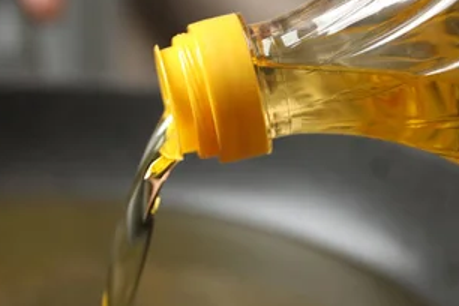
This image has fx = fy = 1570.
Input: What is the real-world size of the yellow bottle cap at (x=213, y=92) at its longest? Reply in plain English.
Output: Maybe 3 cm.
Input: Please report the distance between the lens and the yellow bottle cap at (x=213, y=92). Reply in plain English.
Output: Roughly 34 cm from the viewpoint.
